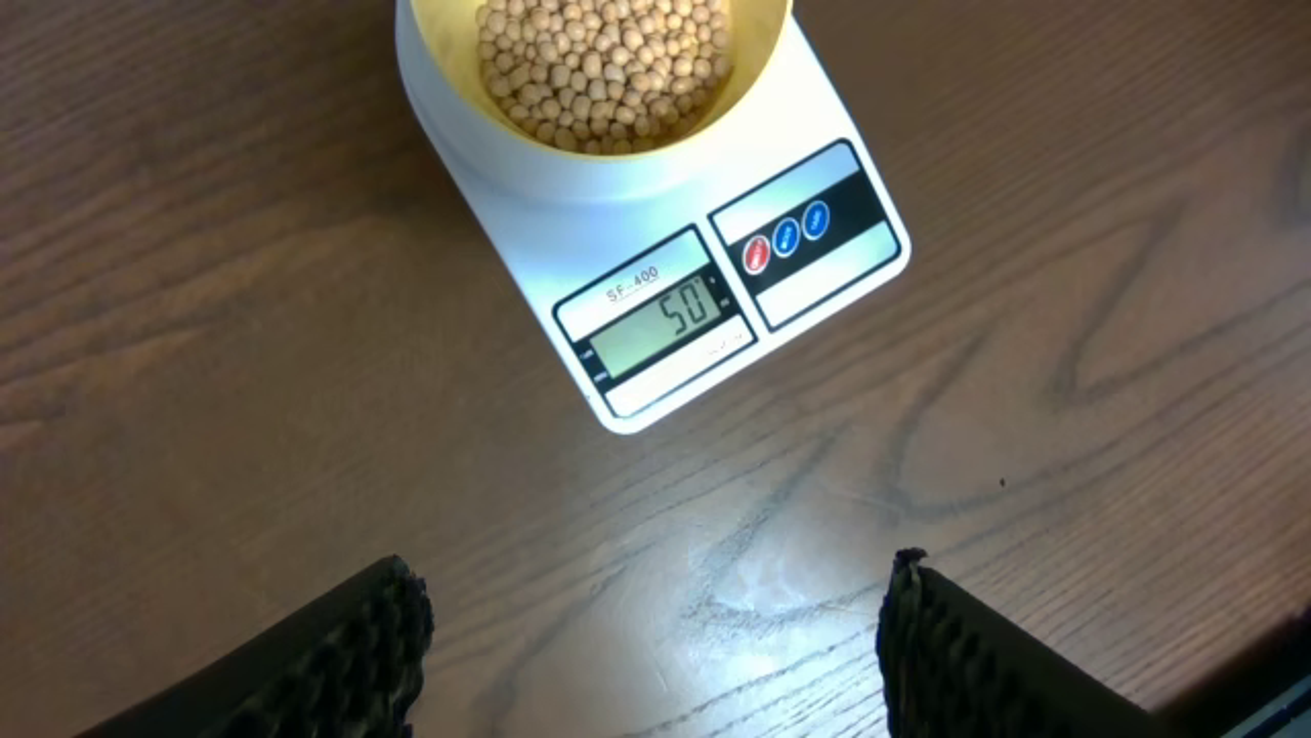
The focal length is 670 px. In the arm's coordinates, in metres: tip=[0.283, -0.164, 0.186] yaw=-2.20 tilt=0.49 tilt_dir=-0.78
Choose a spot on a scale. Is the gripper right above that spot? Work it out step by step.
Scale: pixel (685, 255)
Spot straight below the gripper: (620, 459)
Gap right in the picture ≈ 0.025 m
Gap up in the picture ≈ 0.085 m
Picture right, in the arm's axes = (cos(yaw), sin(yaw)) = (cos(-2.20), sin(-2.20)) = (-0.589, -0.808)
Picture up, in the arm's axes = (-sin(yaw), cos(yaw)) = (0.808, -0.589)
Move = gap right * picture right + gap up * picture up = 0.025 * (-0.589, -0.808) + 0.085 * (0.808, -0.589) = (0.054, -0.070) m
Target = tip + move = (0.283, -0.164) + (0.054, -0.070) = (0.337, -0.234) m
Distance to move = sqrt(0.054^2 + (-0.070)^2) = 0.088 m
Lined up (within 0.02 m)? 0.088 >= 0.02, so no
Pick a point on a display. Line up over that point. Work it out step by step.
Display: pixel (681, 310)
Spot straight below the gripper: (620, 459)
Gap right in the picture ≈ 0.024 m
Gap up in the picture ≈ 0.063 m
Picture right, in the arm's axes = (cos(yaw), sin(yaw)) = (cos(-2.20), sin(-2.20)) = (-0.589, -0.808)
Picture up, in the arm's axes = (-sin(yaw), cos(yaw)) = (0.808, -0.589)
Move = gap right * picture right + gap up * picture up = 0.024 * (-0.589, -0.808) + 0.063 * (0.808, -0.589) = (0.037, -0.056) m
Target = tip + move = (0.283, -0.164) + (0.037, -0.056) = (0.320, -0.220) m
Distance to move = sqrt(0.037^2 + (-0.056)^2) = 0.067 m
Lined up to begin with (within 0.02 m)? 0.067 >= 0.02, so no
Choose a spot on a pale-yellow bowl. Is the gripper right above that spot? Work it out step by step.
Pale-yellow bowl: pixel (439, 33)
Spot straight below the gripper: (620, 459)
Gap right in the picture ≈ -0.061 m
Gap up in the picture ≈ 0.141 m
Picture right, in the arm's axes = (cos(yaw), sin(yaw)) = (cos(-2.20), sin(-2.20)) = (-0.589, -0.808)
Picture up, in the arm's axes = (-sin(yaw), cos(yaw)) = (0.808, -0.589)
Move = gap right * picture right + gap up * picture up = -0.061 * (-0.589, -0.808) + 0.141 * (0.808, -0.589) = (0.150, -0.034) m
Target = tip + move = (0.283, -0.164) + (0.150, -0.034) = (0.433, -0.198) m
Distance to move = sqrt(0.150^2 + (-0.034)^2) = 0.154 m
Lined up (within 0.02 m)? 0.154 >= 0.02, so no
